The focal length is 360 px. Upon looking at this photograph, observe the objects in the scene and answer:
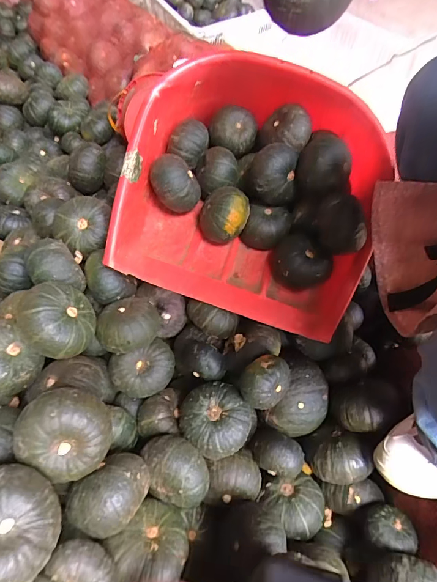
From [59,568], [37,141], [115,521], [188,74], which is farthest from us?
[37,141]

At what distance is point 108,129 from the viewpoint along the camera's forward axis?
105.3 cm

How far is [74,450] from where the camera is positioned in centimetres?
44.3

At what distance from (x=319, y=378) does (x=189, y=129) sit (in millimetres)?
522

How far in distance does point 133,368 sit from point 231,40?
1.373 m

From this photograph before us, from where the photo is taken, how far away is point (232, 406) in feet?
1.830

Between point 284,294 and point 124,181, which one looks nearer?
point 124,181

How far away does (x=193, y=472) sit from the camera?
51.1 cm

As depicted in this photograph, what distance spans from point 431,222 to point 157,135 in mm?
501

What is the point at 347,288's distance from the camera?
2.061 feet

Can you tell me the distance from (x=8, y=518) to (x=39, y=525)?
0.032 metres

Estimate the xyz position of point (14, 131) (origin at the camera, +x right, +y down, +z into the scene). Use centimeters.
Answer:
(-61.4, -48.3, 109.5)

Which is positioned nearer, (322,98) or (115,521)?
(115,521)

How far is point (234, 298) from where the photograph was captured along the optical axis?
635mm

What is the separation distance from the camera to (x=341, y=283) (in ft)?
2.096

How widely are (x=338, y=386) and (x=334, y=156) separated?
0.390 metres

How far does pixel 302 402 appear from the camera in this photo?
0.595 meters

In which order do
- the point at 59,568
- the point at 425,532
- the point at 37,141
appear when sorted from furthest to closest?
1. the point at 37,141
2. the point at 425,532
3. the point at 59,568

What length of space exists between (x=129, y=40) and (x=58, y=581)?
150.4 centimetres

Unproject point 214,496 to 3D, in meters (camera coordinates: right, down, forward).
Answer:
(-0.006, 0.322, 0.568)

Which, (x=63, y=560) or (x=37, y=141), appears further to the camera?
(x=37, y=141)

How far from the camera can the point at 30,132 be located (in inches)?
47.56

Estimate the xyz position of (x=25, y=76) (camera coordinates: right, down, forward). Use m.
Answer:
(-0.722, -0.805, 1.358)
